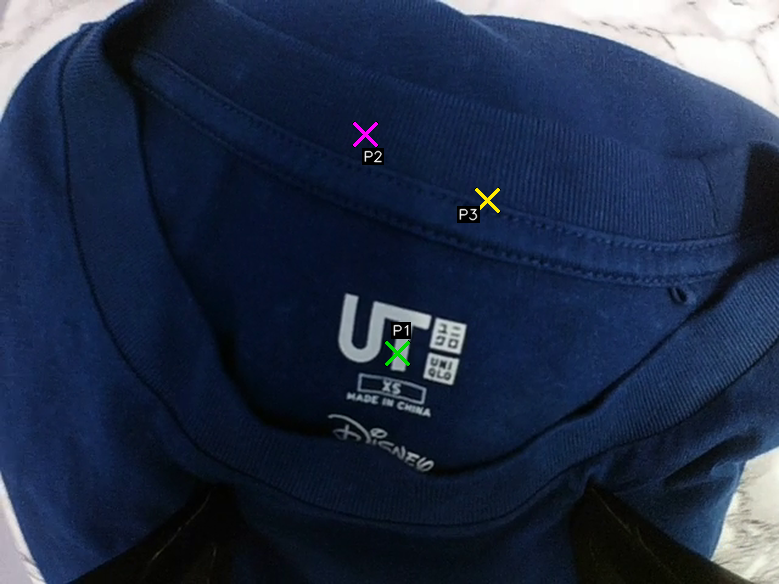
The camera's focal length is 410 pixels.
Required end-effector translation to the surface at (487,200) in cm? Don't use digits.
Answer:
right: one centimetre; up: seven centimetres; forward: one centimetre
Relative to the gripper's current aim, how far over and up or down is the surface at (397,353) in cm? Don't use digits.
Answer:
left: zero centimetres; up: five centimetres
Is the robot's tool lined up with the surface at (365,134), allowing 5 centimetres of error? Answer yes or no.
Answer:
no
